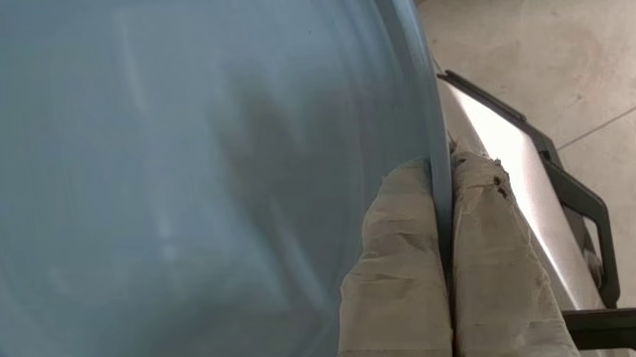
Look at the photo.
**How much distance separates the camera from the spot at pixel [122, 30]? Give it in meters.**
0.183 meters

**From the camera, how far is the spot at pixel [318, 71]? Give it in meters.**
0.159 meters

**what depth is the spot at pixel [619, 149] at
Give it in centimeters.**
92.4 centimeters

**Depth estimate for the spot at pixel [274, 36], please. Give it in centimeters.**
16.3 centimeters

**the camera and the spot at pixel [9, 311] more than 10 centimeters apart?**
yes

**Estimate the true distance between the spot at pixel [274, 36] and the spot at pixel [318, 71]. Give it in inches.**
0.6 inches

